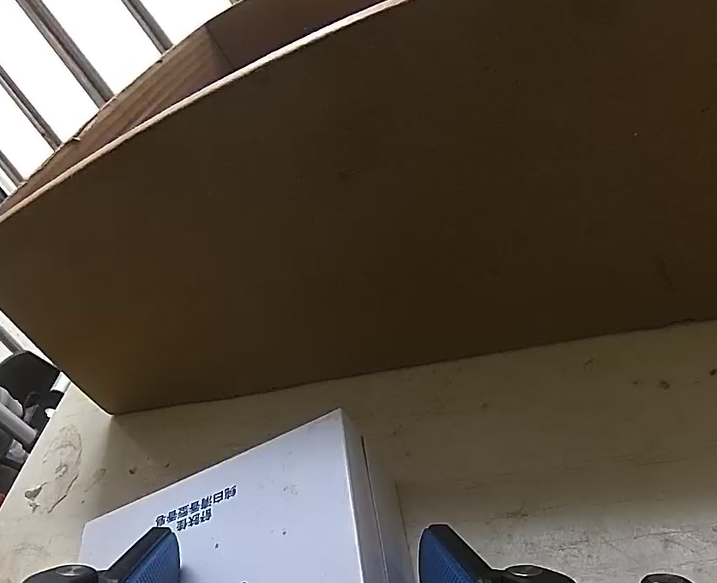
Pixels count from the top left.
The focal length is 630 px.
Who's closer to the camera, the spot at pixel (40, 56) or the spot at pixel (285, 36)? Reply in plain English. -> It's the spot at pixel (285, 36).
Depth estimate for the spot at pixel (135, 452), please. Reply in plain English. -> Around 26 centimetres.
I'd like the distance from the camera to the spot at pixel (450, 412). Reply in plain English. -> The depth is 20 centimetres.
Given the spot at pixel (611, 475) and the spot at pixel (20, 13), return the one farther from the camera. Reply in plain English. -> That's the spot at pixel (20, 13).
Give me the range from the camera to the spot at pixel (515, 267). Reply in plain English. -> I'd estimate 18 centimetres.
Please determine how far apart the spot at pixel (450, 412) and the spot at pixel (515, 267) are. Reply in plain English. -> roughly 5 centimetres
